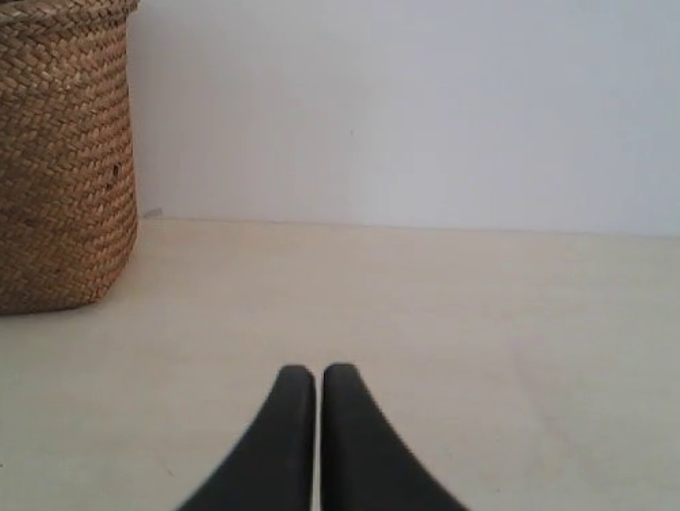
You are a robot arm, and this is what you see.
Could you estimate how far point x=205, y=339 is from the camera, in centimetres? About 51.1 cm
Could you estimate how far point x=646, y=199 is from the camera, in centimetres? About 67.4 cm
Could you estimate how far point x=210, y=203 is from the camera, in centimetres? About 70.2 cm
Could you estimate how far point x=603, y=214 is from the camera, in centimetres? About 68.5 cm
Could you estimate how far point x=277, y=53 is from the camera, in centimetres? About 61.9 cm
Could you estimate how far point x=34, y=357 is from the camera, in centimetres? About 48.6 cm
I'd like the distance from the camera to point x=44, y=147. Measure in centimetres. About 47.5 cm
